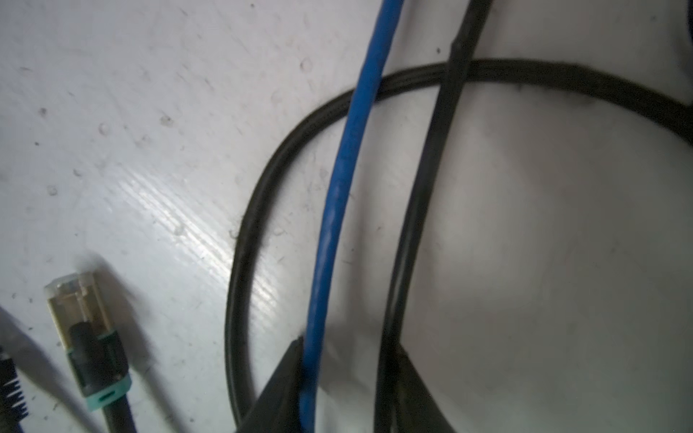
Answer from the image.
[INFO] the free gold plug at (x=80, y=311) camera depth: 3.3 in
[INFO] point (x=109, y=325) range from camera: 3.5 in
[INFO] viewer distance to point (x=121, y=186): 3.4 in
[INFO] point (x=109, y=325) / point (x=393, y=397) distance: 4.1 in
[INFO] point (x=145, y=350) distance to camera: 3.8 in
